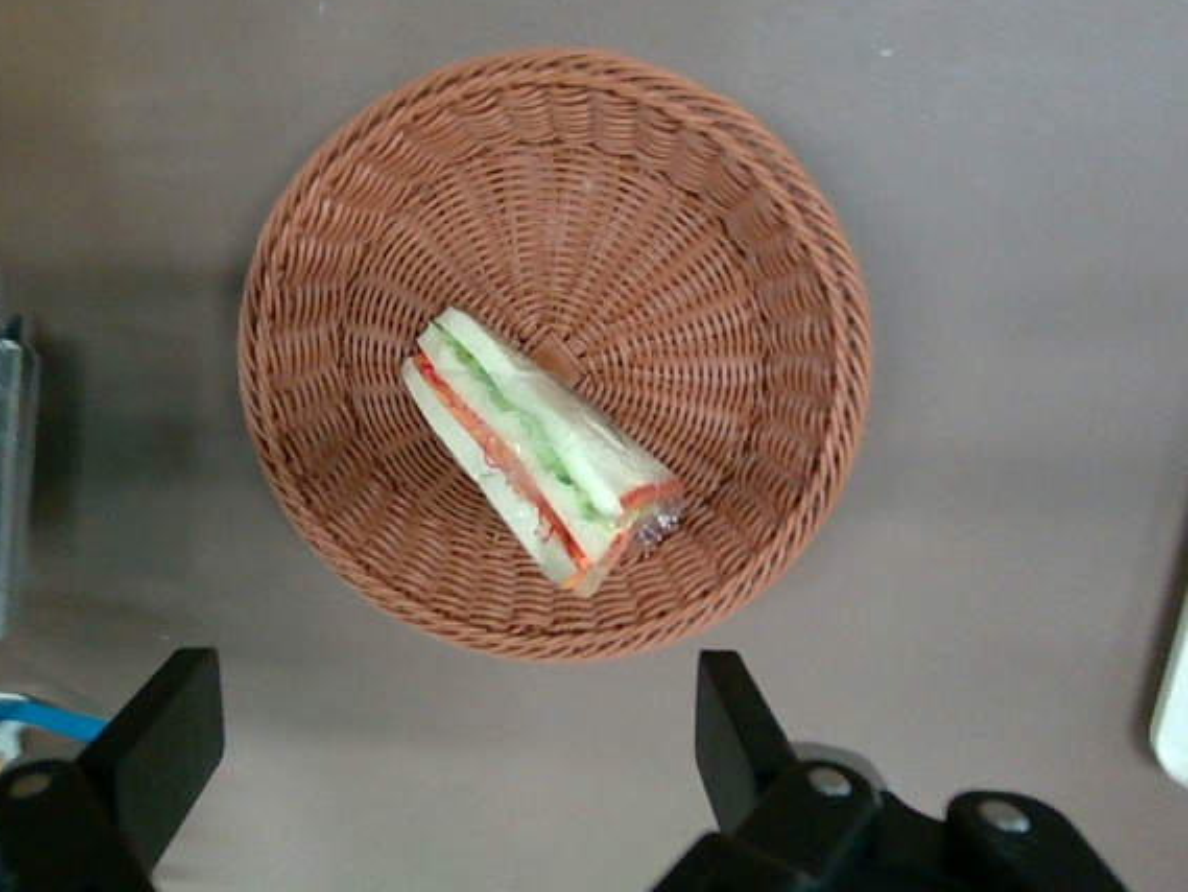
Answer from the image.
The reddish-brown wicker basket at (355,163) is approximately 0.29m in width.
